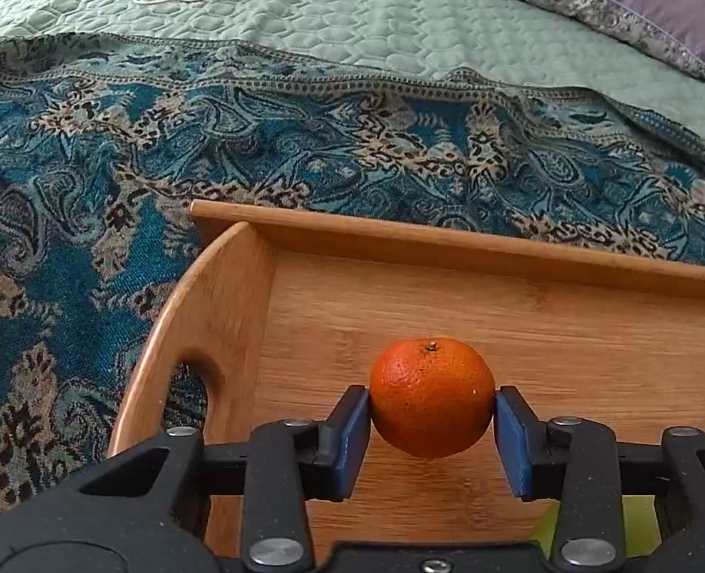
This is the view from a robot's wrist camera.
- Find the blue patterned cloth and give the pixel.
- (82, 176)
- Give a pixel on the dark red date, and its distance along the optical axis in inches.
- I can't answer that: there isn't a dark red date in the photo.
- How far away from the viewer does the orange mandarin sit? Reply in plain English.
- Estimated at 6 inches.
